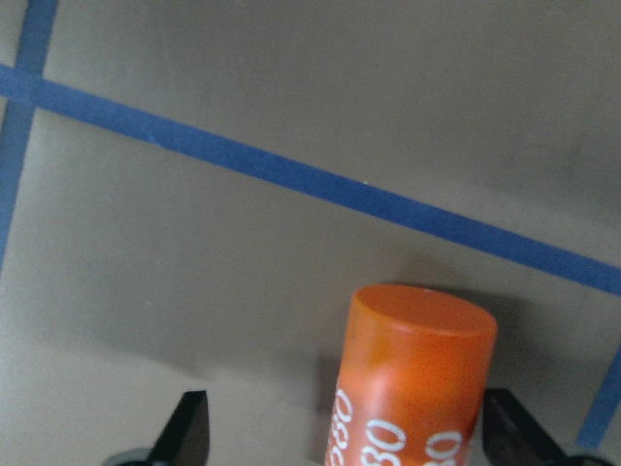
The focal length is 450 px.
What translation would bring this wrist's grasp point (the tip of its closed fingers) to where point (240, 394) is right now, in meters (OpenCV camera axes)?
(-0.041, 0.005, 0.016)

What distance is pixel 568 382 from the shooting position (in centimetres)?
17.4

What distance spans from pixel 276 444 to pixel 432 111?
141 millimetres

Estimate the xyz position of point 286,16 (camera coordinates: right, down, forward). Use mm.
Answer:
(-10, -74, 153)

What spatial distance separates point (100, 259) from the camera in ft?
0.551

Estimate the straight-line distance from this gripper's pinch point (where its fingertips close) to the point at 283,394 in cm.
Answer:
2.9

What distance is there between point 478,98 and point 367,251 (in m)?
0.067

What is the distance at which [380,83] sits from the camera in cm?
15.7

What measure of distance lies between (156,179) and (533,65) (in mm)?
138

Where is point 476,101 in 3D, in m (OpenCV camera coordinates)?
(0.057, -0.046, 0.157)

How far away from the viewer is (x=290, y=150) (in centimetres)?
16.1

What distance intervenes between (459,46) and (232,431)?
16.7 cm

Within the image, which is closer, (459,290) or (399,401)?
(399,401)

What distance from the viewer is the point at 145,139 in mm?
160

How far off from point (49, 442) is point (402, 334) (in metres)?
0.152

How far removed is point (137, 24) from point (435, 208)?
0.402ft

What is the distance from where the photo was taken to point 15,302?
0.561 ft

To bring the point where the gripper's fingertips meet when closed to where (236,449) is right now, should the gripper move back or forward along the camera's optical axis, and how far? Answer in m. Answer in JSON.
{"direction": "forward", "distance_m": 0.020}

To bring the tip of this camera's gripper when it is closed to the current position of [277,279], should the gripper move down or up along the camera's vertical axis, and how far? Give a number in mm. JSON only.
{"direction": "up", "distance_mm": 41}

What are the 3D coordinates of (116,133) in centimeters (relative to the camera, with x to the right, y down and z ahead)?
(-7.1, -3.5, 16.0)

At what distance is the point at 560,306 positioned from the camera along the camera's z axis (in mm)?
169

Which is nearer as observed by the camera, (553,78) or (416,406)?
(416,406)

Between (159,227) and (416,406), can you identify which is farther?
(159,227)

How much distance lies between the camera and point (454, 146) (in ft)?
0.524

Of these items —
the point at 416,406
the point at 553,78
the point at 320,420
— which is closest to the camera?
the point at 416,406

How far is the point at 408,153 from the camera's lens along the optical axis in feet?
0.526

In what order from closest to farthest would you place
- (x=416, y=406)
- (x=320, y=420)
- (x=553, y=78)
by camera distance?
(x=416, y=406), (x=553, y=78), (x=320, y=420)
